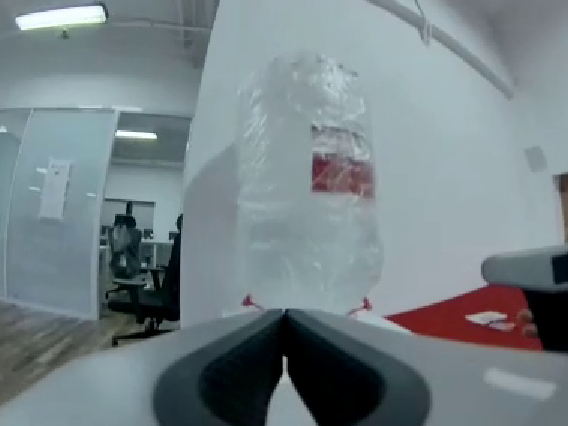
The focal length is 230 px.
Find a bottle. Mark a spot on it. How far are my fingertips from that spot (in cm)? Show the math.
Where the fingertips would meet: pixel (292, 302), depth ≈ 11.0 cm
Bottle: pixel (307, 234), depth ≈ 29.2 cm
Forward = object depth - fingertip depth = 29.2 - 11.0 = 18.2 cm
Right of the fingertips ≈ 3.2 cm
Down from the fingertips ≈ -0.6 cm
Total distance = √(forward² + right² + down²) = √(18.2² + 3.2² + (-0.6)²) = 18.5 cm
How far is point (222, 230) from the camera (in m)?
0.514
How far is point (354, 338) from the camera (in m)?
0.074
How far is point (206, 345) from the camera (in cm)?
6.8
